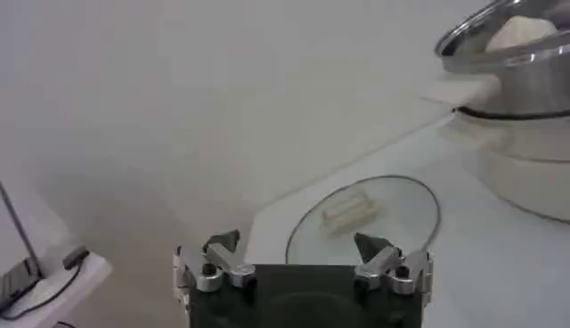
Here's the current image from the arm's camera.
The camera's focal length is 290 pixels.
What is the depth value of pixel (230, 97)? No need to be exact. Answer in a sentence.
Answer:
Pixel (230, 97) is at a depth of 702 millimetres.
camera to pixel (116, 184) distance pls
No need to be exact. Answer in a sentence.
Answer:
The depth of pixel (116, 184) is 826 millimetres.
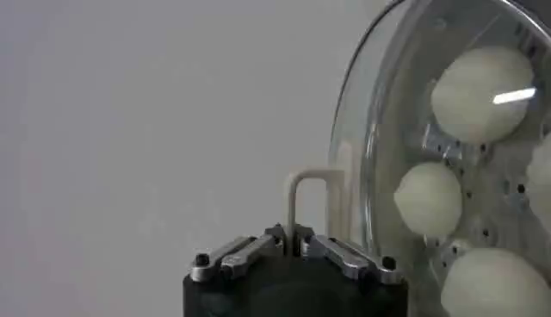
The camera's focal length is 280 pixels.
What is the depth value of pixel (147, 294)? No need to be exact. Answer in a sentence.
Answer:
Pixel (147, 294) is at a depth of 543 millimetres.
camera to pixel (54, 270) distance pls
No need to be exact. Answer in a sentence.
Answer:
The depth of pixel (54, 270) is 538 millimetres.
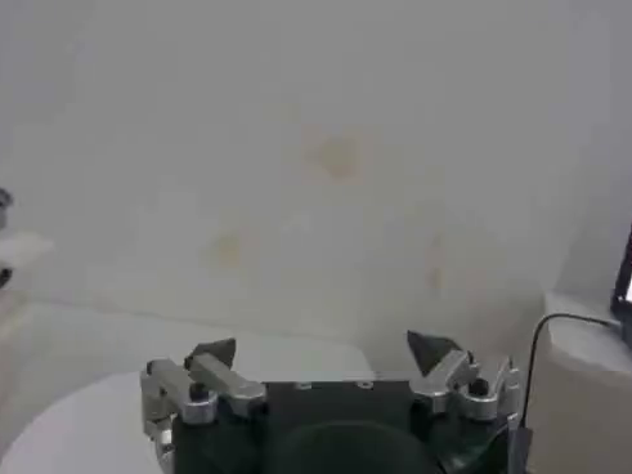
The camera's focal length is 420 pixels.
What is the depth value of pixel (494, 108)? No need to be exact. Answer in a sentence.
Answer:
Pixel (494, 108) is at a depth of 693 millimetres.
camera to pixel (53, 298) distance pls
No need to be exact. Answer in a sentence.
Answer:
The depth of pixel (53, 298) is 683 millimetres.
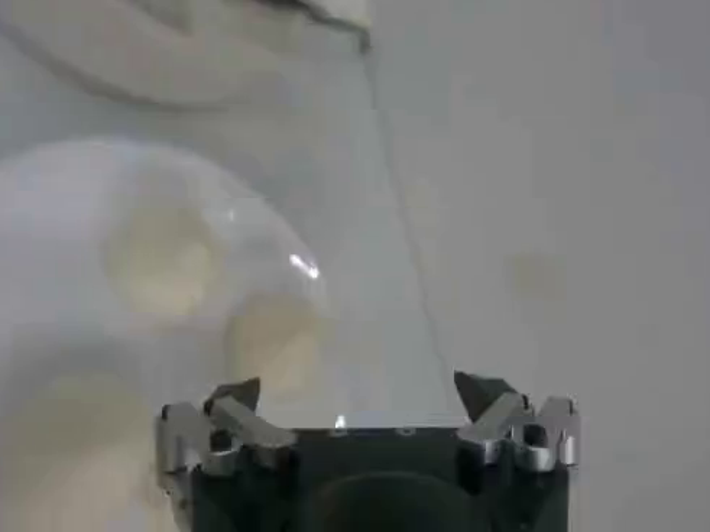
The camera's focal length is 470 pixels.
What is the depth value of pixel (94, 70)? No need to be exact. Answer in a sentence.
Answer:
Pixel (94, 70) is at a depth of 330 millimetres.
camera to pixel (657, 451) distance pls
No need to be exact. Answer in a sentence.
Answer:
The depth of pixel (657, 451) is 427 millimetres.
